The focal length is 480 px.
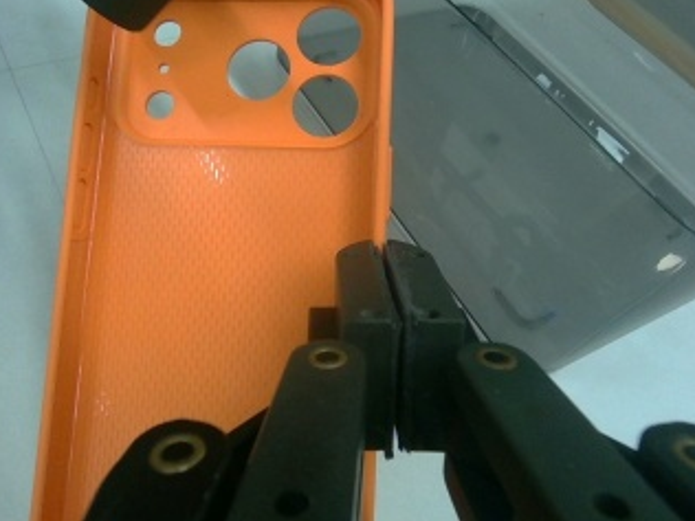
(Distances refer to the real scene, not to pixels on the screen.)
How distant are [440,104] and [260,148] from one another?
0.08 meters

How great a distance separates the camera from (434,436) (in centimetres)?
7.8

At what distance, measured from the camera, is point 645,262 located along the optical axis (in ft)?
0.42

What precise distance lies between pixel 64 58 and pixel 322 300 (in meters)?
0.22

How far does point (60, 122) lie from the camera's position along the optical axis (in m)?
0.22

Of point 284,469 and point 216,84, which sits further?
point 216,84

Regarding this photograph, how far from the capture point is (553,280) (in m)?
0.16

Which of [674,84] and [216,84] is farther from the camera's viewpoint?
[674,84]

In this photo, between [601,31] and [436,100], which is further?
[601,31]

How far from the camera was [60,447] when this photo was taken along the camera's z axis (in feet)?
0.35

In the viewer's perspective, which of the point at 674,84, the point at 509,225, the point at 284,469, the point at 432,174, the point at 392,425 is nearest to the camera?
the point at 284,469

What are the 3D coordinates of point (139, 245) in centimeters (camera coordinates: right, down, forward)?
(-5.3, -0.4, 11.9)

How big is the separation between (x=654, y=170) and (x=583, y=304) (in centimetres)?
17.8

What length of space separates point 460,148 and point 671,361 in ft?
0.47

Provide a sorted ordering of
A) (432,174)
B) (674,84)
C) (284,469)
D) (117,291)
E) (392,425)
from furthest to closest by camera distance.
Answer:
(674,84) → (432,174) → (117,291) → (392,425) → (284,469)

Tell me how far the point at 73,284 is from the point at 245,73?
0.611ft

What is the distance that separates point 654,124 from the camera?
0.30m

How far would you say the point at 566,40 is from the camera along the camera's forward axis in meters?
0.34

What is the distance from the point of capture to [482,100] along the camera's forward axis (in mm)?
152

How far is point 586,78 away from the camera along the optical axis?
31.7 cm

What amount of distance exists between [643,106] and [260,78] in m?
0.24

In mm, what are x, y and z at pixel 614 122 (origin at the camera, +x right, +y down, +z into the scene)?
(165, -86, 299)

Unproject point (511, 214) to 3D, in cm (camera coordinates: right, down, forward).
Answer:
(5.6, -1.6, 16.4)
